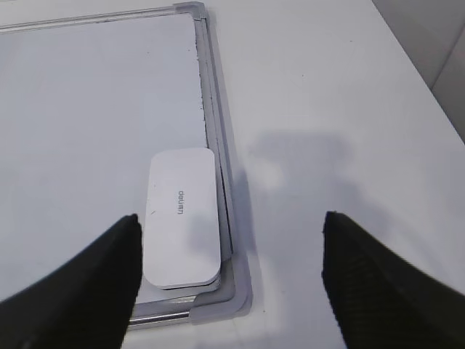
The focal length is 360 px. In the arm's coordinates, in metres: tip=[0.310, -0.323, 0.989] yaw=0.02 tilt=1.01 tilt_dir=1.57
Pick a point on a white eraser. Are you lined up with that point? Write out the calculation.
White eraser: pixel (181, 216)
Where the gripper would land if lowered vertically: (219, 327)
Gap right in the picture ~ -0.032 m
Gap up in the picture ~ 0.082 m
Picture right, in the arm's axes = (cos(yaw), sin(yaw)) = (cos(0.02), sin(0.02)) = (1.000, 0.020)
Picture up, in the arm's axes = (-sin(yaw), cos(yaw)) = (-0.020, 1.000)
Move = gap right * picture right + gap up * picture up = -0.032 * (1.000, 0.020) + 0.082 * (-0.020, 1.000) = (-0.034, 0.081) m
Goal = tip + move = (0.310, -0.323) + (-0.034, 0.081) = (0.276, -0.242) m
Distance to move = sqrt((-0.034)**2 + 0.081**2) = 0.088 m
Lined up (within 0.02 m)? 0.088 >= 0.02, so no
